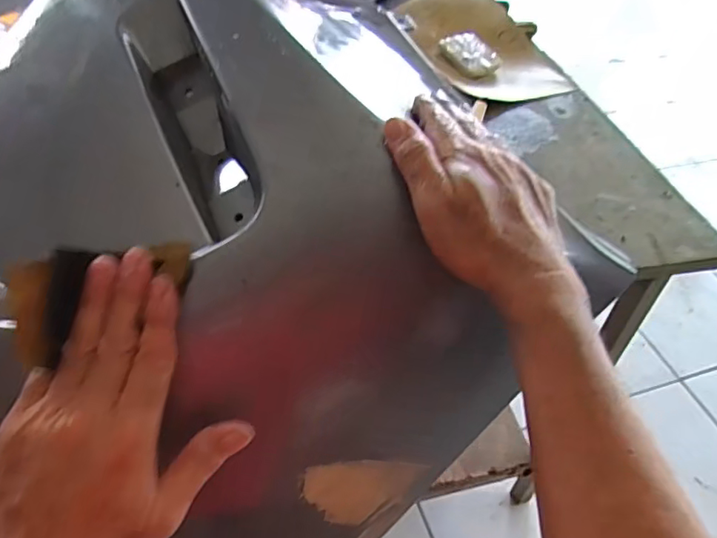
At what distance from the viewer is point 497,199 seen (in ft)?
1.067

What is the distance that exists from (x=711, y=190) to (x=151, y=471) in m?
1.719

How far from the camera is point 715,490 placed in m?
0.945

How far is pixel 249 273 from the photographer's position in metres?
0.347

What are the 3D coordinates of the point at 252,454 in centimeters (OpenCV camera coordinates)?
(-7.0, 12.3, 37.4)

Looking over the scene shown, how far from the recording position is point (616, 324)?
603 millimetres

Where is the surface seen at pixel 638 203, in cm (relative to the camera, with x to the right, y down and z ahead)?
(25.5, -6.0, 51.4)

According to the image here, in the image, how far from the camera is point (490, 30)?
2.278ft

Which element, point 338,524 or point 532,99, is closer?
point 338,524

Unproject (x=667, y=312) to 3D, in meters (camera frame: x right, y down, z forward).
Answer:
(0.686, 0.096, 1.254)

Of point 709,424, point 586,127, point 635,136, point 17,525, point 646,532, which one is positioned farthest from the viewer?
point 635,136

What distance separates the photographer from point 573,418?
279 millimetres

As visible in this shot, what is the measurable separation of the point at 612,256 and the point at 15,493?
41.5 centimetres

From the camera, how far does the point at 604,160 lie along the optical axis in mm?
556

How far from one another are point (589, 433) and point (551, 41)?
7.773 ft

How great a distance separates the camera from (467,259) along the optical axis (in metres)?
0.320

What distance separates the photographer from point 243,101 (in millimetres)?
381

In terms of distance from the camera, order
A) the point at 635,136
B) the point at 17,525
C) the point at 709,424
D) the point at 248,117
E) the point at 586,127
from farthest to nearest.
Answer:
the point at 635,136 > the point at 709,424 > the point at 586,127 > the point at 248,117 > the point at 17,525

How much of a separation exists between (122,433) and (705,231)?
479mm

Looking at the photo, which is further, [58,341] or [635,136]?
[635,136]

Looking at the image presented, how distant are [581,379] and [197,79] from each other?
358 mm

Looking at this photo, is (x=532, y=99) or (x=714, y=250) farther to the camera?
(x=532, y=99)

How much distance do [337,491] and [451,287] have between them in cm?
17.3
